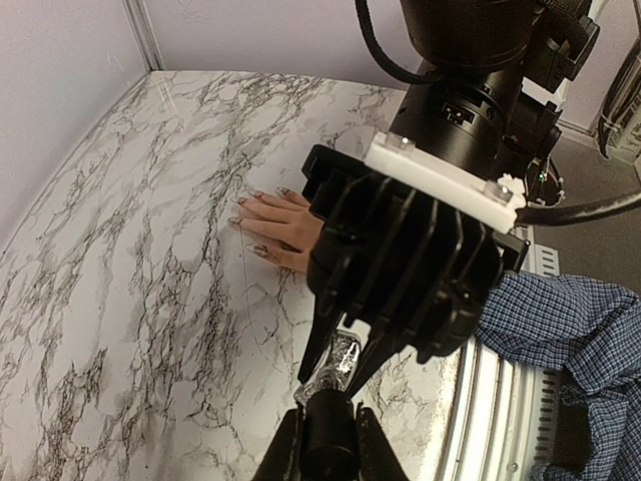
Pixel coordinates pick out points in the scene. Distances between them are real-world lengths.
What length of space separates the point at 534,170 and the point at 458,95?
0.383 meters

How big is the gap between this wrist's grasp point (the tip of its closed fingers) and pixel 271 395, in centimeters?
24.0

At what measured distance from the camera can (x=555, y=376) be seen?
11.96 inches

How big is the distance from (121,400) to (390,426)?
0.286m

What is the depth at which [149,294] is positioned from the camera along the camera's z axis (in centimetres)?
36.5

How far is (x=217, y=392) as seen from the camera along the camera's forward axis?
30.9 centimetres

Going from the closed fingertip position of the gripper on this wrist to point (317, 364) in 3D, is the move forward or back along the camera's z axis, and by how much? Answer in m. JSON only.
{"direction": "forward", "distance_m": 0.050}

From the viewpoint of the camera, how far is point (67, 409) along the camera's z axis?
287 mm

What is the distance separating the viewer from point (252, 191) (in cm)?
43.6

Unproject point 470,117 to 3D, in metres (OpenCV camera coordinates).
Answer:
(0.063, -0.057, 0.133)

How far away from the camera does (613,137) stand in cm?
48.5

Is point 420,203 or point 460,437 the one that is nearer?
point 420,203

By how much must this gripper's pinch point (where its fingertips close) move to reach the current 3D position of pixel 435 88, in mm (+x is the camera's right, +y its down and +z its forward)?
(49, -126, 45)

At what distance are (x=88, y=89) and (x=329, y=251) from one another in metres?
0.751

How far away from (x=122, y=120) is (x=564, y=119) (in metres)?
0.876

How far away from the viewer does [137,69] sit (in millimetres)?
638

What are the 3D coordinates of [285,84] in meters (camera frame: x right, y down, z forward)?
(-0.075, -0.299, 0.572)

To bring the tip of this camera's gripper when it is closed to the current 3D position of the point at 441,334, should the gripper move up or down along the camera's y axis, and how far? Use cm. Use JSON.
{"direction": "up", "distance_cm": 3.8}

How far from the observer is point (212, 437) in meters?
0.285

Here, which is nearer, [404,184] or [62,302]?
[404,184]

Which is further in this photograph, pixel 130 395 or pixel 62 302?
pixel 62 302

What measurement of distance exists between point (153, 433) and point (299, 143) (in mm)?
424

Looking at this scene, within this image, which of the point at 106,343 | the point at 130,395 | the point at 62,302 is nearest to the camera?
the point at 130,395

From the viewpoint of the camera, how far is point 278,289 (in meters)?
0.366

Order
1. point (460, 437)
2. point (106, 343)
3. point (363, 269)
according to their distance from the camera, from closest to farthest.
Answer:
point (363, 269), point (460, 437), point (106, 343)

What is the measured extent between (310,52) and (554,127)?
18.53 inches

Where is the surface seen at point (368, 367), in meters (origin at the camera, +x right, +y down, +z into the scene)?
(0.018, 0.053, 0.142)
